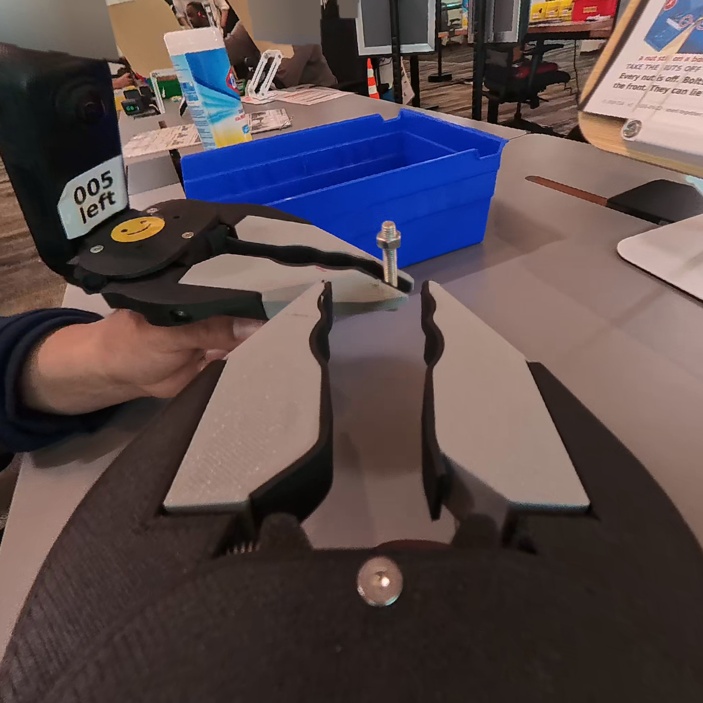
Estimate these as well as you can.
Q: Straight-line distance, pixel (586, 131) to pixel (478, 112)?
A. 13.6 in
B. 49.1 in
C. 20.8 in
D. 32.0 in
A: D. 32.0 in
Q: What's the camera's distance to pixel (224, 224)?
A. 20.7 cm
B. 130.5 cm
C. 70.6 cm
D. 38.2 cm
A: A. 20.7 cm
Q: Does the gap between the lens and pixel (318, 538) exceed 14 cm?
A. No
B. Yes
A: B. Yes
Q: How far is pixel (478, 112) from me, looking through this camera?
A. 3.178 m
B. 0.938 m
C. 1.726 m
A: B. 0.938 m
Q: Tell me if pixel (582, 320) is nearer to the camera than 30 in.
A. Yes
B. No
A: A. Yes
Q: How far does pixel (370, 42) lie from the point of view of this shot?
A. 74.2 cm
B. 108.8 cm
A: B. 108.8 cm
